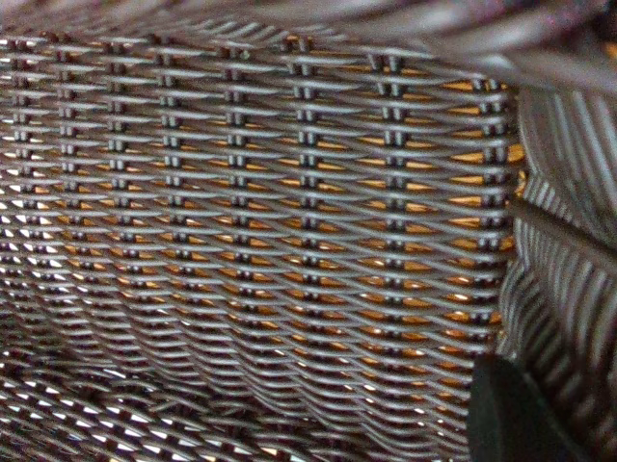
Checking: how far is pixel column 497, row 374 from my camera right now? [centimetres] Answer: approximately 11.2cm
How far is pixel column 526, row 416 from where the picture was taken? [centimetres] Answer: approximately 9.8cm
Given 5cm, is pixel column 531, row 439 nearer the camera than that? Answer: no
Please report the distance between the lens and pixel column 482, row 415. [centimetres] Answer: approximately 10.7cm
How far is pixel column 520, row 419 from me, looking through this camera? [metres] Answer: approximately 0.097m
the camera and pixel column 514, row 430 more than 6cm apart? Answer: yes
